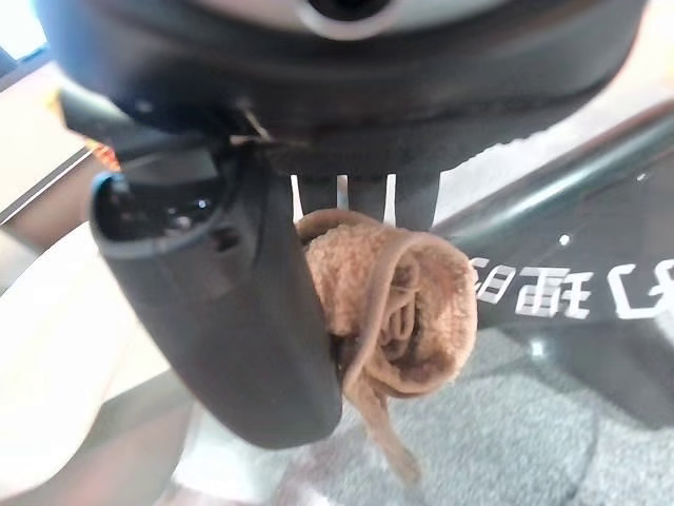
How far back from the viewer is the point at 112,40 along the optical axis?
0.143 feet

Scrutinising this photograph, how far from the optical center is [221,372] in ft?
0.248

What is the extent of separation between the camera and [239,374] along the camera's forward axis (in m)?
0.077

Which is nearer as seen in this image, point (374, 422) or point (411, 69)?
point (411, 69)

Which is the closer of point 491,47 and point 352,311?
point 491,47

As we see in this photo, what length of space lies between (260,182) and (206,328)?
0.033 meters

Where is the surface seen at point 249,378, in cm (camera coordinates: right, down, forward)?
(-2.2, 2.8, 7.8)

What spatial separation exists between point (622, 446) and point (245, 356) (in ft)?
0.442

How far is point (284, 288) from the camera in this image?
72mm

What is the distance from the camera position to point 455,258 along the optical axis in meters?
0.092

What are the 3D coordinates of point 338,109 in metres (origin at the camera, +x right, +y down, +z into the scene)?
(0.000, -0.026, 0.054)

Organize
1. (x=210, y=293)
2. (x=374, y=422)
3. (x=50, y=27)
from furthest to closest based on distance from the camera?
(x=374, y=422)
(x=210, y=293)
(x=50, y=27)

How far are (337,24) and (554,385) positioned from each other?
0.141 meters

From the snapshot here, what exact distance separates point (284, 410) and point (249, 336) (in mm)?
28

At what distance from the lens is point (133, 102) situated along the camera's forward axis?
52mm

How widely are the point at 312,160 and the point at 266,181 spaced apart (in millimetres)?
10

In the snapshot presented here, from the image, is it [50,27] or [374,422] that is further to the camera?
[374,422]

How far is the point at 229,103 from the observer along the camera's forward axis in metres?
0.053

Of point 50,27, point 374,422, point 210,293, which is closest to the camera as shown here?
point 50,27

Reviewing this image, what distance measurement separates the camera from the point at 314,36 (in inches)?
1.72

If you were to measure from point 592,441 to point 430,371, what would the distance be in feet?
0.231

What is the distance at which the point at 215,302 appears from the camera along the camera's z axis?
6.4 centimetres

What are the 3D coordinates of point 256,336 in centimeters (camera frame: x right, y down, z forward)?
(-1.8, 1.7, 7.2)
